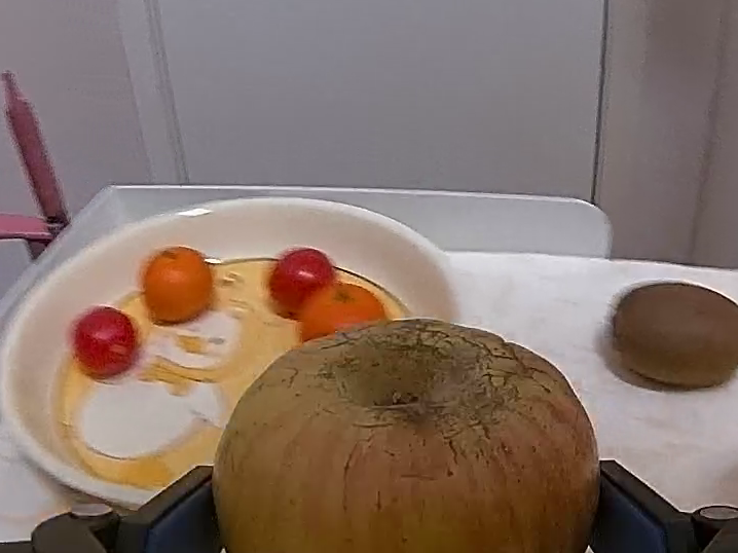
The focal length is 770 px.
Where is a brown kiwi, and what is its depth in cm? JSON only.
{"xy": [683, 335], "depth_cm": 30.1}
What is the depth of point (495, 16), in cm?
113.9
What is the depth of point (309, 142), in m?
1.31
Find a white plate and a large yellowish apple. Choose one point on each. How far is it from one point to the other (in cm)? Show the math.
White plate: pixel (363, 243), depth ≈ 36.9 cm
Large yellowish apple: pixel (408, 474), depth ≈ 11.1 cm
Offset in the image plane ≈ 5.9 cm
Depth offset = 36.9 − 11.1 = 25.8 cm
Distance = √(offset in the image plane² + depth offset²) = √(5.9² + 25.8²) = 26.5 cm
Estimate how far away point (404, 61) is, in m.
1.21
